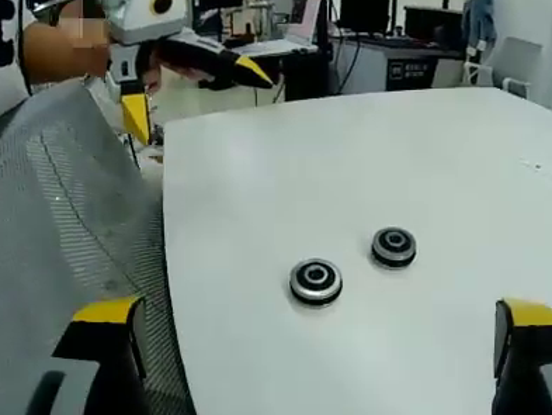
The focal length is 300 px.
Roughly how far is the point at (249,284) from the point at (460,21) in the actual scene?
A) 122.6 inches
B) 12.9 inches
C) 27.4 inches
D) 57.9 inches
A

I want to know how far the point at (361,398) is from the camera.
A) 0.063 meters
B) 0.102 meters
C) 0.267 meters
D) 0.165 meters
D

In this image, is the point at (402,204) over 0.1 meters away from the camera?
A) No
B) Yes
B

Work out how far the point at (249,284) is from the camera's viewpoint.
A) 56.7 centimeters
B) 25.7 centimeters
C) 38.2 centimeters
B

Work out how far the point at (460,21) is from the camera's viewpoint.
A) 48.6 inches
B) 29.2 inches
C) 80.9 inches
C

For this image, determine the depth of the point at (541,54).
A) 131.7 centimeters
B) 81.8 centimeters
A

